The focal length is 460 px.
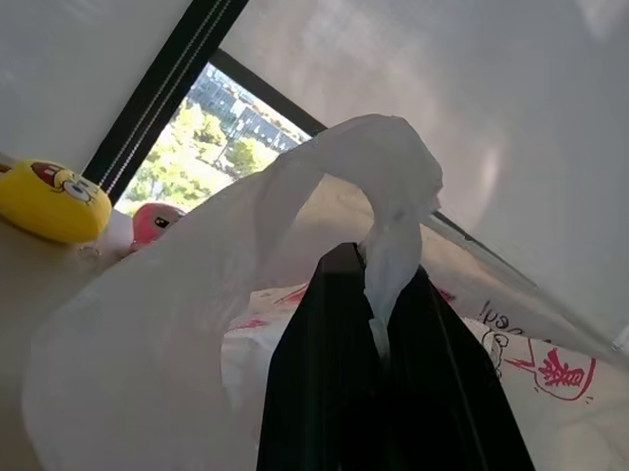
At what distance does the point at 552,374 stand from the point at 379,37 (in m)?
0.780

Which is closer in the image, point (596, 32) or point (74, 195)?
point (74, 195)

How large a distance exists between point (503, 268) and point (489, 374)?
8.1 cm

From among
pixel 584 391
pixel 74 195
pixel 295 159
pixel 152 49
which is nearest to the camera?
pixel 295 159

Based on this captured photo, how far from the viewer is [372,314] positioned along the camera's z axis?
71mm

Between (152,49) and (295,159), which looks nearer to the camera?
(295,159)

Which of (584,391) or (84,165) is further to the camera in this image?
(84,165)

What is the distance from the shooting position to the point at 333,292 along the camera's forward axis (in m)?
0.072

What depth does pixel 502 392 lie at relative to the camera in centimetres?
6.3

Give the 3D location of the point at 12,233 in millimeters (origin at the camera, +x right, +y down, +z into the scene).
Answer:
(-272, -2, 405)

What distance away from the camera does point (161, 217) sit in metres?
0.495

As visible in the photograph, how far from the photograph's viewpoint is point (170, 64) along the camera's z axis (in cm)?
74.0

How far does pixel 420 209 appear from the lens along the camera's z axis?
83mm

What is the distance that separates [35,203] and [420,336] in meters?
0.419

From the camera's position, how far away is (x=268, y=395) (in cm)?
6.7

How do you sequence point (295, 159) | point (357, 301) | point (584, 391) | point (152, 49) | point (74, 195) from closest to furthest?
point (357, 301) < point (295, 159) < point (584, 391) < point (74, 195) < point (152, 49)

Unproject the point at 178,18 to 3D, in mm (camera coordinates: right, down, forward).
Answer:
(-219, -350, 717)

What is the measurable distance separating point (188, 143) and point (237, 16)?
239 mm

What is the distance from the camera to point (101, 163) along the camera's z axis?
744mm

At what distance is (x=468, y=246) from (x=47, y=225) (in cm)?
38.5

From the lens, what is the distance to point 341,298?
2.83 inches

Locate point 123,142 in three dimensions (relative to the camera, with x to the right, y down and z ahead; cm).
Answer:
(-31.7, -15.5, 74.9)

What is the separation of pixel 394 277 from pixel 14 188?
0.426 meters
